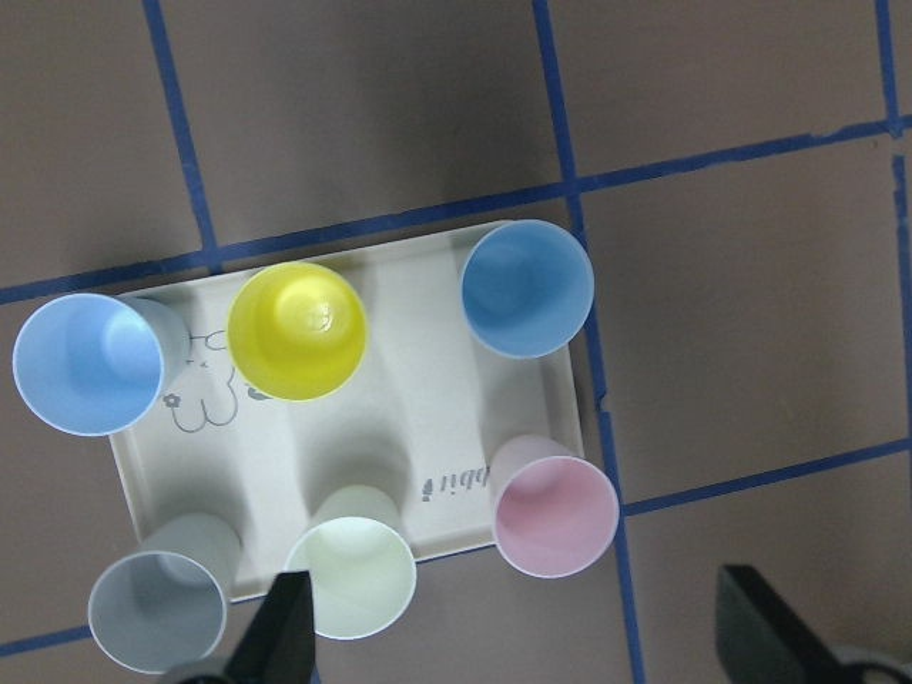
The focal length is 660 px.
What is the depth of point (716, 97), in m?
0.45
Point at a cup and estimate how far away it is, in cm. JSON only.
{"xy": [96, 356], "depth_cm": 39.5}
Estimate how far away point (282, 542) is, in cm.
46.3
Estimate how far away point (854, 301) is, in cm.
48.7
